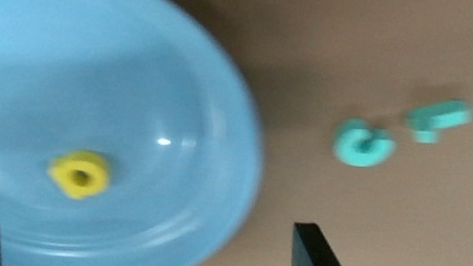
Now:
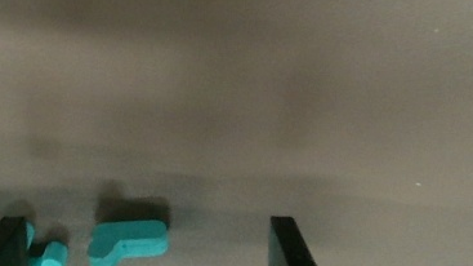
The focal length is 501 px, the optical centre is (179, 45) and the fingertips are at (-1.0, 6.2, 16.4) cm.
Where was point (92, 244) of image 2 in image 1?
[411, 123]
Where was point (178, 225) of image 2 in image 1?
out of view
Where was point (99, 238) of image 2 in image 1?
[414, 118]
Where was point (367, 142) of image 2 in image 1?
out of view
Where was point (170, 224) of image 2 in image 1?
[467, 99]
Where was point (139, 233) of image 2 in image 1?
[443, 110]
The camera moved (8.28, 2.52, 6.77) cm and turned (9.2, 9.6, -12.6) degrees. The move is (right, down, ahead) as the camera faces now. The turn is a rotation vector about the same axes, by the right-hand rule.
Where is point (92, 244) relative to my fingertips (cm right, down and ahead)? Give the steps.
Match in image 1: (411, 123)
Lens distortion: small
With the camera's turn undone = (411, 123) rotated by (-9.2, -9.6, 12.6) degrees = (293, 241)
Parallax in x = 293 − 92 = 201 px
Pixels from centre = 293 − 179 = 114 px
Depth = (focal length × move right − pixels from centre × move ahead) / parallax = (501 × 8.28 − 114 × 6.77) / 201 = (4148.28 − 771.78) / 201 = 3376.5 / 201 = 16.8 cm
Right of the camera = (x − centre x) × depth / focal length = (92 − 179) × 16.8 / 501 = -2.9 cm
Down from the camera = (y − centre y) × depth / focal length = (244 − 45) × 16.8 / 501 = 6.7 cm
Offset = (right, down, depth) − fingertips = (-2.9, 6.7, 16.8) − (-1.0, 6.2, 16.4) = (-1.9, 0.5, 0.4) cm
Between the fingers? yes
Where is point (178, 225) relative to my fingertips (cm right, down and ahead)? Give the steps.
Match in image 1: out of view, so can't triangulate
Depth by eye ≈ 17.2 cm
Right of the camera = (x − centre x) × depth / focal length = (178 − 179) × 17.2 / 501 = 0.0 cm
Down from the camera = (y − centre y) × depth / focal length = (225 − 45) × 17.2 / 501 = 6.2 cm
Offset = (right, down, depth) − fingertips = (0.0, 6.2, 17.2) − (-1.0, 6.2, 16.4) = (1.0, 0.0, 0.8) cm
Between the fingers? maybe
